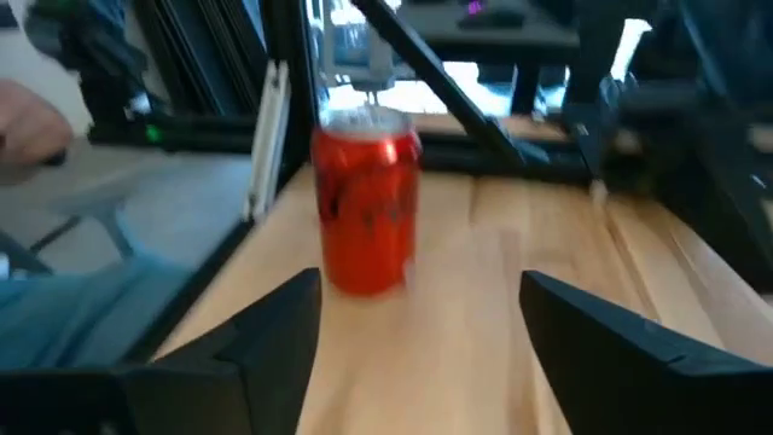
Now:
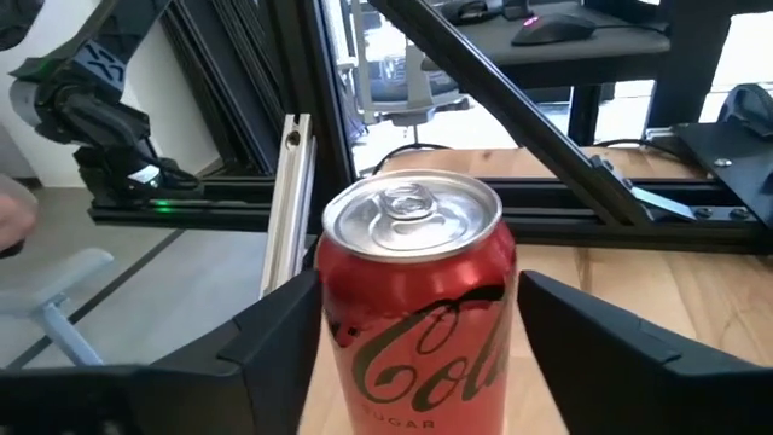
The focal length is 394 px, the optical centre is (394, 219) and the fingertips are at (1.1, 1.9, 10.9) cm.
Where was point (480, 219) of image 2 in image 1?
[402, 127]
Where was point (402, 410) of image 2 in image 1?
[355, 224]
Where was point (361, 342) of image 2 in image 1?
[335, 187]
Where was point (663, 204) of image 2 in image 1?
[531, 150]
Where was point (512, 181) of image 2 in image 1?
[439, 135]
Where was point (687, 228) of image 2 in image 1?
[544, 167]
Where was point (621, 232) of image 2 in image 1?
[502, 168]
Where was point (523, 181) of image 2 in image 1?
[446, 135]
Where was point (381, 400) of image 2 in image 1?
[342, 219]
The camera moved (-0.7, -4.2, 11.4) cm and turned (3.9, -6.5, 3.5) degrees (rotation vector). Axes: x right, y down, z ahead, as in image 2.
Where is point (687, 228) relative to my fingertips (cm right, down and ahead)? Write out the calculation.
Match in image 1: (544, 167)
Lens distortion: small
Without the rotation = (544, 167) rotated by (-3.9, 6.5, -3.5) degrees = (593, 181)
Shift in x = 593 - 687 = -94 px
Pixels from centre = 593 - 394 = 199 px
Depth = (focal length · move right - pixels from centre · move ahead) / shift = (394 · (-0.7) - 199 · 11.4) / (-94) = (-275.8 - 2268.6) / (-94) = -2544.4 / (-94) = 27.1 cm
Right of the camera ≈ 20.4 cm
Down from the camera ≈ 0.7 cm
Offset = (right, down, depth) - fingertips = (20.4, 0.7, 27.1) - (1.1, 1.9, 10.9) = (19.3, -1.2, 16.2) cm
Would closing now pinch that exact spot? no
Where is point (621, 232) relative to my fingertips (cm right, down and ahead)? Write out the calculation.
Match in image 1: (502, 168)
Lens distortion: small
Without the rotation = (502, 168) rotated by (-3.9, 6.5, -3.5) degrees = (548, 186)
Shift in x = 548 - 621 = -73 px
Pixels from centre = 548 - 394 = 154 px
Depth = (focal length · move right - pixels from centre · move ahead) / shift = (394 · (-0.7) - 154 · 11.4) / (-73) = (-275.8 - 1755.6) / (-73) = -2031.4 / (-73) = 27.8 cm
Right of the camera = (x - centre x) · depth / focal length = (621 - 394) · 27.8 / 394 = 16.0 cm
Down from the camera = (y - centre y) · depth / focal length = (232 - 219) · 27.8 / 394 = 0.9 cm
Offset = (right, down, depth) - fingertips = (16.0, 0.9, 27.8) - (1.1, 1.9, 10.9) = (14.9, -1.0, 16.9) cm
Would closing now pinch that exact spot? no
